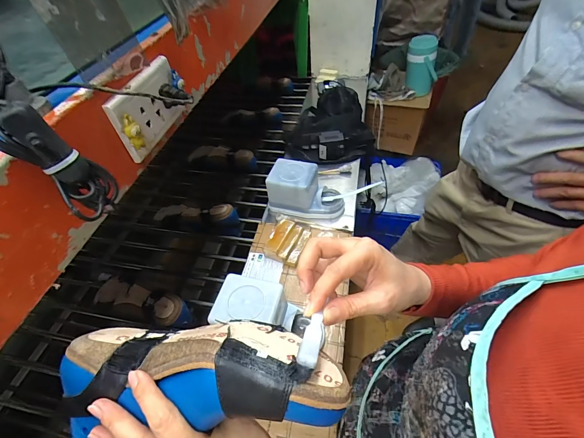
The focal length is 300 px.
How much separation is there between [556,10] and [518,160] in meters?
0.227

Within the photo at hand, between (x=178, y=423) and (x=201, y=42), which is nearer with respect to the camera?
(x=178, y=423)

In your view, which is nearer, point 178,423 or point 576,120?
point 178,423

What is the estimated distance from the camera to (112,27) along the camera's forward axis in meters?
0.245

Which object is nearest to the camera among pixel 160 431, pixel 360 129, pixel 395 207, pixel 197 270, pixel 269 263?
pixel 160 431

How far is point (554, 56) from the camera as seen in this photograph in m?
0.449

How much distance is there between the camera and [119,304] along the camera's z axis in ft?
2.154

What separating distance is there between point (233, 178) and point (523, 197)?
0.796 meters

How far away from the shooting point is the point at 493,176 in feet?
1.909

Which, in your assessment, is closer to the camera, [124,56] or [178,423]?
[178,423]

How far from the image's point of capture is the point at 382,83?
4.529ft

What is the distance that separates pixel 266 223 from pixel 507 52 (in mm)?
2523

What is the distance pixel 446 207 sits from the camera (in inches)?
33.23

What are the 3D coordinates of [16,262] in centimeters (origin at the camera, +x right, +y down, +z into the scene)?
(-21.1, 3.3, 22.9)

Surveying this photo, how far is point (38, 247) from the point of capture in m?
0.245

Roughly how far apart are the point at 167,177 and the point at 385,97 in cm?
102.4

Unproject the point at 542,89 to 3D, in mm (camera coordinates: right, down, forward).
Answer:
(398, -206, 474)

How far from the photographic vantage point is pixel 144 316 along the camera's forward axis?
661 mm

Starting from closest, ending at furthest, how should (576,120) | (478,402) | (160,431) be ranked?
(478,402) < (160,431) < (576,120)

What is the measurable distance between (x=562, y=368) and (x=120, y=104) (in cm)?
39.7

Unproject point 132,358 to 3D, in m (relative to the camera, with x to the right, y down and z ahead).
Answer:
(-0.127, 0.111, 0.238)

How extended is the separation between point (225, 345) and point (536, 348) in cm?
19.9

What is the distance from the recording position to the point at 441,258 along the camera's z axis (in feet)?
3.465
